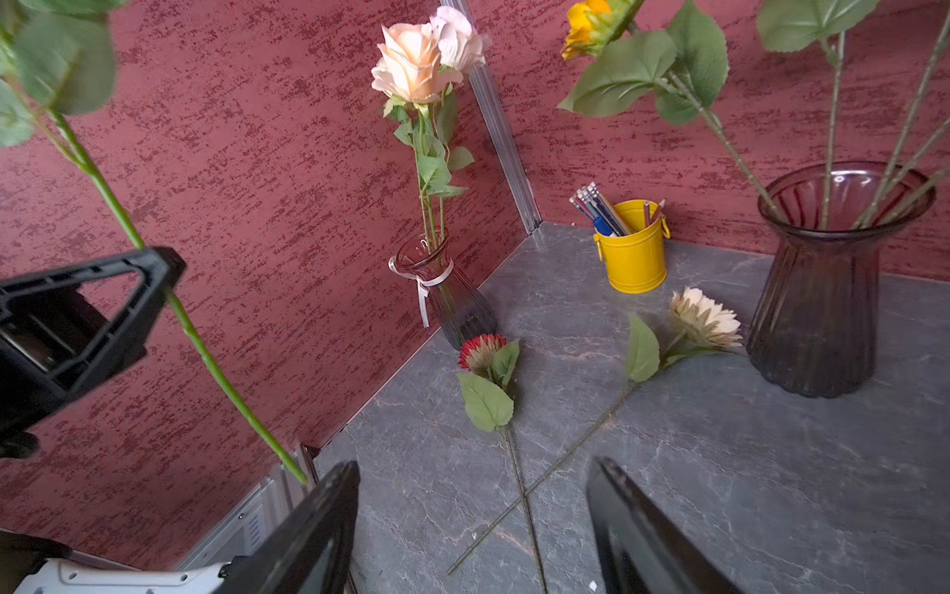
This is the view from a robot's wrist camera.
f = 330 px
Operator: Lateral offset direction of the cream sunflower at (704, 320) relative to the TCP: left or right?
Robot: Right
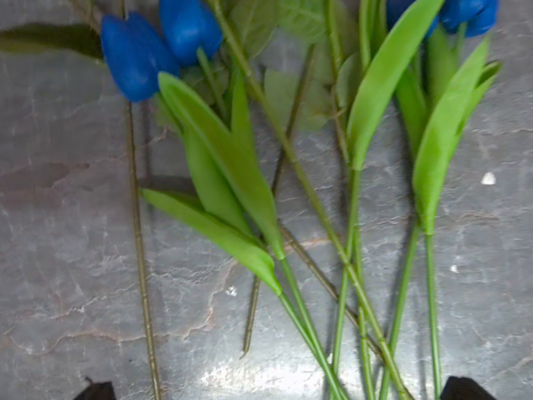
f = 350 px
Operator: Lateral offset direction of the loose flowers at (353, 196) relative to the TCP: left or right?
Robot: Right
